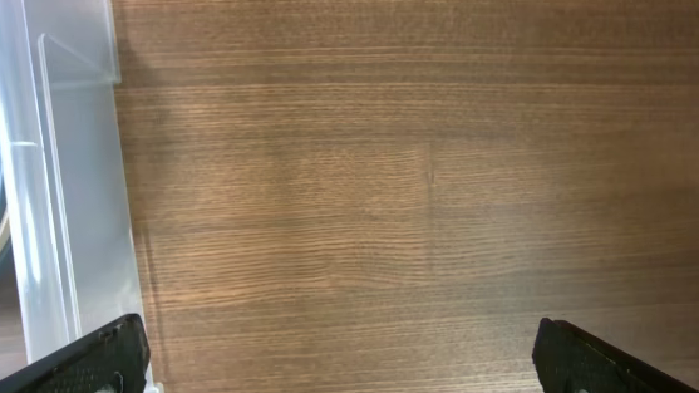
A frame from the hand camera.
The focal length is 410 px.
1. How far is point (333, 62) away from point (47, 254)? I need it in centimeters. Use a full sentence.
The estimated distance from point (47, 254) to point (333, 62) is 20.7 centimeters.
2. Along the viewing direction, how far away is point (656, 344)? I need it in centimeters. Use a full sentence.
The depth at point (656, 344) is 31.5 centimeters.
3. Point (658, 167) or point (47, 254): which one is farther away from the camera? Use a full sentence.
As for point (658, 167) and point (47, 254), the farther away is point (658, 167).
4. Which is the more faraway one, point (333, 62) or point (99, 127)? Use a full sentence.
Measured from the camera, the farther of point (333, 62) and point (99, 127) is point (333, 62).
5. How long would a straight line from point (658, 167) to point (99, 127) be? I need it in centimeters. Use a full sentence.
The segment joining point (658, 167) and point (99, 127) has a length of 40.0 centimeters.
